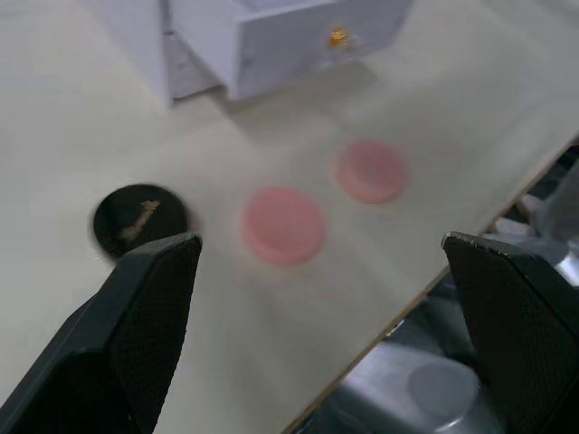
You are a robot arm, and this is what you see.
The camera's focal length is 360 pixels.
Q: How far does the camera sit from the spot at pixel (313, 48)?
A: ~212 millimetres
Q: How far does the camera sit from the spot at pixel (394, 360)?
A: ~371 millimetres
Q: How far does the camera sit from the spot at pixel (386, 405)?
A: ~338 millimetres
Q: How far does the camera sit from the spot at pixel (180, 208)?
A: ~215 millimetres
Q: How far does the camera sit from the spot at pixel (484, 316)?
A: ~80 millimetres
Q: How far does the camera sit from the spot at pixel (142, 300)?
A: ~64 millimetres
